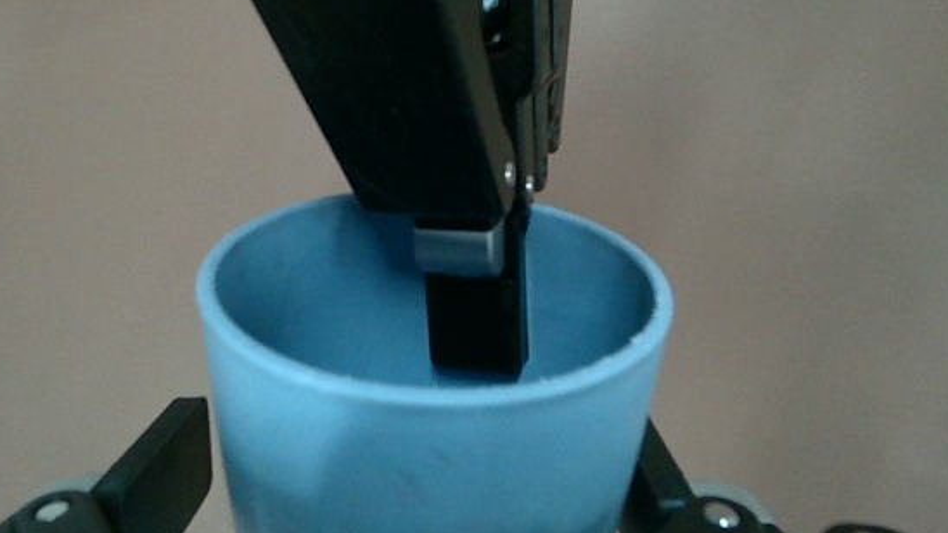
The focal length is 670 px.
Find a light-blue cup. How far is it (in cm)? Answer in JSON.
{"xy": [386, 475], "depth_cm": 10.2}
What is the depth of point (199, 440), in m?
0.146
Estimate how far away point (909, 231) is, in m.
0.507
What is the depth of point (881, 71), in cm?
51.9
